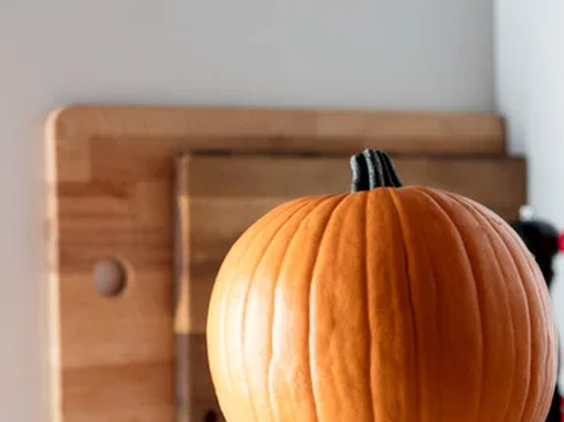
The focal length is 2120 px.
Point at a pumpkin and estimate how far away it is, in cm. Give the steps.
Location: (381, 340)
Edge pixels: (208, 319), (555, 364)
Size in the image = sqrt((555 - 208)^2 + (364 - 319)^2) = 350 px
True size ≈ 26.6 cm
Depth = focal length * true size / size in the image = 2120 * 26.6 / 350 = 161.1 cm
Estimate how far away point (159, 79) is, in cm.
202.8
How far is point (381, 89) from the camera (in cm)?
215.1
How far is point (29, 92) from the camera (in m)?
1.96
